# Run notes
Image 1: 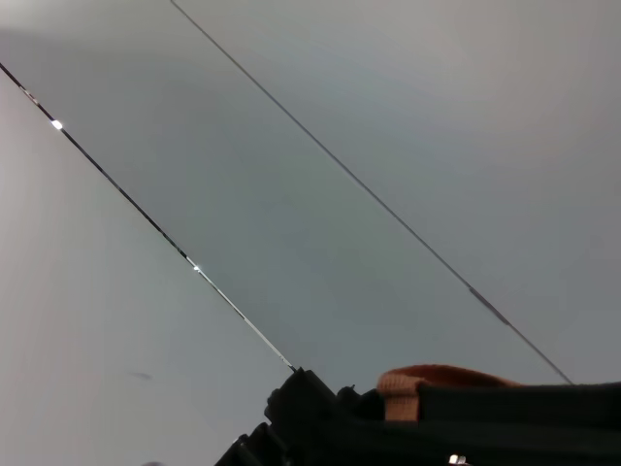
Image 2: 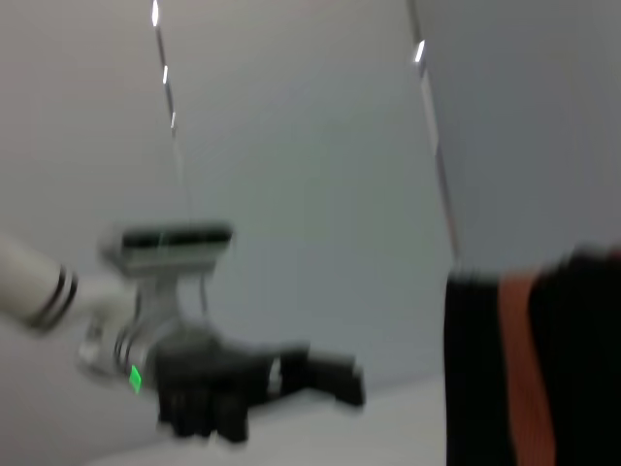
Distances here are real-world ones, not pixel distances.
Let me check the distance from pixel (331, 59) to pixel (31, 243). 19.8 in
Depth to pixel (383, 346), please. 35.8 in
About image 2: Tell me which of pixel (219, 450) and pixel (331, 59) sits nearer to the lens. pixel (219, 450)
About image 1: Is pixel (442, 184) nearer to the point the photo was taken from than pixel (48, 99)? yes
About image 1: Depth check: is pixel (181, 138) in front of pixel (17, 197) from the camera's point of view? yes
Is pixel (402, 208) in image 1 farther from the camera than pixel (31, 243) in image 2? no
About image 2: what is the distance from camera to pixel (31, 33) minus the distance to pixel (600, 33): 5.8 in
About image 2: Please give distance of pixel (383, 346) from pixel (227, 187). 13.4 in
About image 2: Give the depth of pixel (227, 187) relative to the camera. 33.5 in
